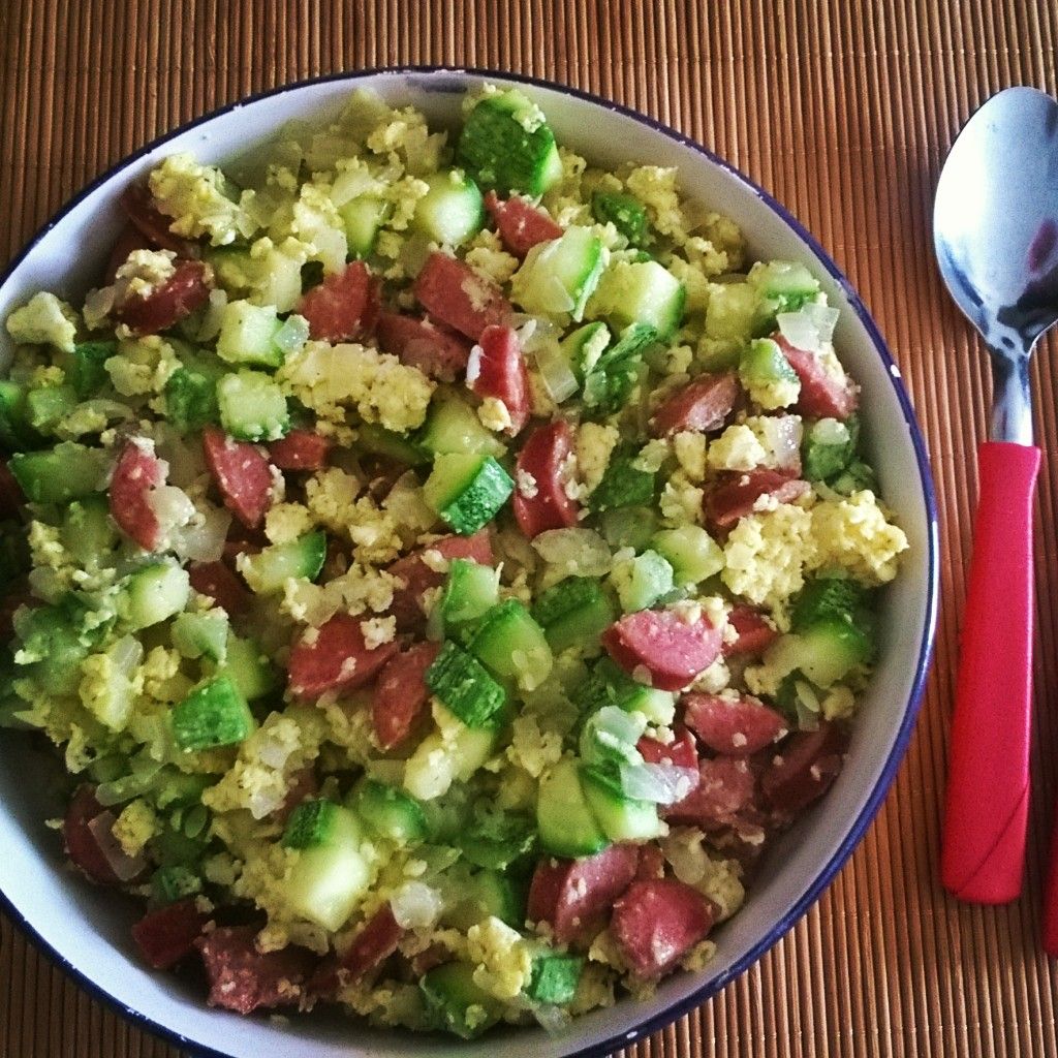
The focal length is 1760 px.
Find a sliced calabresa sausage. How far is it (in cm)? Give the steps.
Location: (662, 647)
Opposite edges: (602, 643), (719, 650)
Size in the image = sqrt((719 - 602)^2 + (650 - 643)^2) = 117 px
Actual size: about 2.5 cm
Depth = focal length * actual size / size in the image = 1760 * 2.5 / 117 = 37.6 cm
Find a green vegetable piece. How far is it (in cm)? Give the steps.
Location: (509, 146)
Opposite edges: (475, 106), (546, 189)
Size in the image = sqrt((546 - 475)^2 + (189 - 106)^2) = 109 px
Actual size: about 2.5 cm
Depth = focal length * actual size / size in the image = 1760 * 2.5 / 109 = 40.4 cm
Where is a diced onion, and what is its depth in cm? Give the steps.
Location: (657, 782)
Opposite edges: (621, 781), (695, 783)
Size in the image = sqrt((695 - 621)^2 + (783 - 781)^2) = 74 px
Actual size: about 1.6 cm
Depth = focal length * actual size / size in the image = 1760 * 1.6 / 74 = 38.1 cm
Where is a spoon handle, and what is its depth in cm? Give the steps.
Location: (995, 689)
Opposite edges: (978, 901), (1007, 441)
Size in the image = sqrt((1007 - 978)^2 + (901 - 441)^2) = 461 px
Actual size: about 10.9 cm
Depth = focal length * actual size / size in the image = 1760 * 10.9 / 461 = 41.6 cm
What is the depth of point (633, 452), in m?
0.404
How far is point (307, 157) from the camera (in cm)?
42.2
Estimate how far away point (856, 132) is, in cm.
46.3
